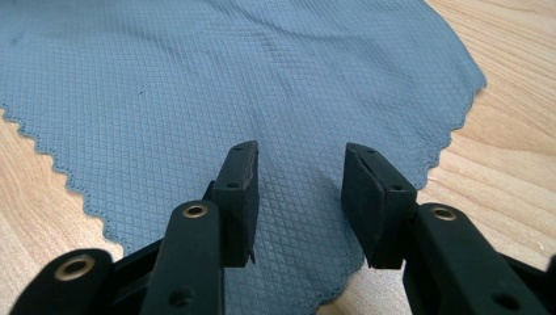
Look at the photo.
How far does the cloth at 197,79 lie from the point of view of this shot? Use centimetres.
14.1 centimetres
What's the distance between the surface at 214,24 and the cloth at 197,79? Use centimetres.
4.4 centimetres
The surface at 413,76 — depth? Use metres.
0.145 metres
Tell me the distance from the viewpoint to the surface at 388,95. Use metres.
0.138 metres
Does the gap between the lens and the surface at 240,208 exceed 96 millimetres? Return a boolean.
false
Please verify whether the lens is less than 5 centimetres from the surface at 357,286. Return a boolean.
false
